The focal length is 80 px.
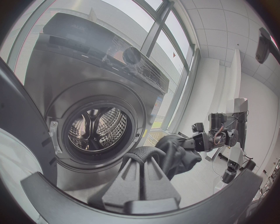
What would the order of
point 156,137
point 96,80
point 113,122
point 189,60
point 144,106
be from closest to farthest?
point 96,80 → point 144,106 → point 113,122 → point 156,137 → point 189,60

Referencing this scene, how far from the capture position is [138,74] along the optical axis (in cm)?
26.2

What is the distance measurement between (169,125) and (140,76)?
209.1cm

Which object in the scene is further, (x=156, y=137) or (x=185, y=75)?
(x=185, y=75)

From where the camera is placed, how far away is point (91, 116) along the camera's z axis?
0.473 m

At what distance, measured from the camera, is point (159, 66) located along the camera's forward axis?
115.1cm

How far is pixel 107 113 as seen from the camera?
57.0cm

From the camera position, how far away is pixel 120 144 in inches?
16.47

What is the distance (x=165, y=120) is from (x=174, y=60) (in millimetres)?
1532

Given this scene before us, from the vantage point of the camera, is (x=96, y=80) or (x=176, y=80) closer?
(x=96, y=80)

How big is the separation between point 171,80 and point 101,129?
5.558 ft

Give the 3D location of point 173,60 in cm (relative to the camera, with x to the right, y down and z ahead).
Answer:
(71.6, -110.2, 135.7)

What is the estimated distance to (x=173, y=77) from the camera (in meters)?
1.576

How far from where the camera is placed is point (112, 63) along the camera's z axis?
7.50 inches

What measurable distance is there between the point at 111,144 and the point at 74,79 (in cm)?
39.9

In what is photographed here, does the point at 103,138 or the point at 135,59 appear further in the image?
the point at 103,138

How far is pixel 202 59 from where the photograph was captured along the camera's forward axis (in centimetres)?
167.6

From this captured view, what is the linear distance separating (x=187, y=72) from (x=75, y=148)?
102.03 inches

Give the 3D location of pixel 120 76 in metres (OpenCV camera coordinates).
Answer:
(-0.065, -0.115, 0.227)

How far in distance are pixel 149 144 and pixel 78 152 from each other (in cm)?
64.6

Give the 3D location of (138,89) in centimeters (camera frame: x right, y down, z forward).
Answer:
(-0.5, -9.2, 29.8)

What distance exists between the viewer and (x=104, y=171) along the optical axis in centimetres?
34.1

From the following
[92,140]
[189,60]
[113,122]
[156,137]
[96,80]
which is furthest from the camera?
[189,60]
